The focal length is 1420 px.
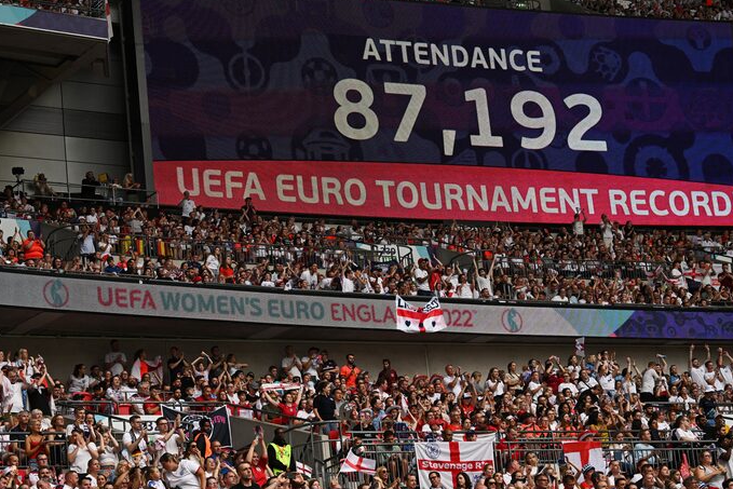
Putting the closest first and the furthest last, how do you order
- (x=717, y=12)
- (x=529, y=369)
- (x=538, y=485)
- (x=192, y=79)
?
(x=538, y=485) < (x=529, y=369) < (x=192, y=79) < (x=717, y=12)

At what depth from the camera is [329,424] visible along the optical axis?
2139cm

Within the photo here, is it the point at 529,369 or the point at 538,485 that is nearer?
the point at 538,485

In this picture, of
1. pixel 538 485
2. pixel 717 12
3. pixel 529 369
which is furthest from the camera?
pixel 717 12

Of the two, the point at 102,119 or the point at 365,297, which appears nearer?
the point at 365,297

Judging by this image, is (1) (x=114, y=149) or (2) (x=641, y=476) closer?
(2) (x=641, y=476)

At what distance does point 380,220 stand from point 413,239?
2011mm

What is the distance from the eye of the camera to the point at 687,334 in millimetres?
31406

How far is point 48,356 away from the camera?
26295 mm

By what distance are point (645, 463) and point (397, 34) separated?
60.5 feet

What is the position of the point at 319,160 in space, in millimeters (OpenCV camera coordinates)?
(-1116, -1979, 33265)

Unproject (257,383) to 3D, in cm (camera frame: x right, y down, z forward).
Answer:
(-184, 235, 2399)

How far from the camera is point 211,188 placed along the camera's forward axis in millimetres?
31701

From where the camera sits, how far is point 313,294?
27.5 meters

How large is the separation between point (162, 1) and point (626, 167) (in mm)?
12738

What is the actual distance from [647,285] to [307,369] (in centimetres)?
1002

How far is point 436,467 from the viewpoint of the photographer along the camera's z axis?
18895mm

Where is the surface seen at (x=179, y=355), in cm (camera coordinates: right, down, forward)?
(-324, 193, 2461)

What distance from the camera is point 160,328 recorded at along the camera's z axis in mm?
26887

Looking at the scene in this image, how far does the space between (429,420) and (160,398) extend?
421 centimetres

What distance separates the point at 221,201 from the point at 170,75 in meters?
3.10

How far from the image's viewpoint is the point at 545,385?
25.6m

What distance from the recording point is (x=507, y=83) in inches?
1419
